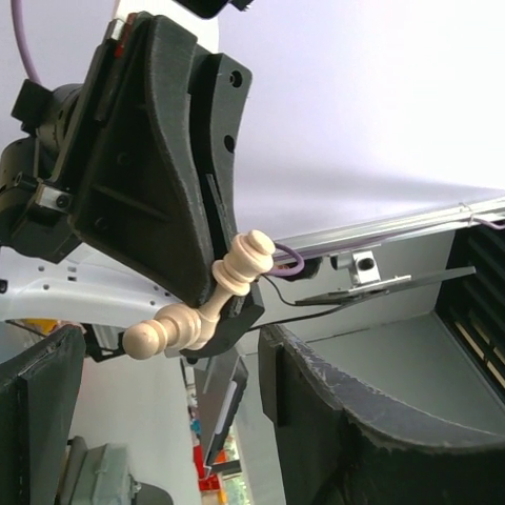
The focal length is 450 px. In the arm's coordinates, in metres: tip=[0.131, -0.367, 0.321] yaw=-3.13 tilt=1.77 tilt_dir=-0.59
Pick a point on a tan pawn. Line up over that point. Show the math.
Tan pawn: at (179, 328)
Where the gripper would land: (176, 333)
Gap right in the picture ≈ -0.002 m
Gap up in the picture ≈ -0.002 m
Picture right, in the arm's axes = (cos(yaw), sin(yaw)) = (cos(-3.13), sin(-3.13)) = (-1.000, -0.012)
Picture up, in the arm's axes = (-sin(yaw), cos(yaw)) = (0.012, -1.000)
Move = gap right × picture right + gap up × picture up = -0.002 × (-1.000, -0.012) + (-0.002) × (0.012, -1.000) = (0.002, 0.002) m
Target = tip + move = (0.131, -0.367) + (0.002, 0.002) = (0.133, -0.365) m
Length of the move = √(0.002² + 0.002²) = 0.003 m
Lined up to begin with (within 0.02 m)? 0.003 < 0.02, so yes
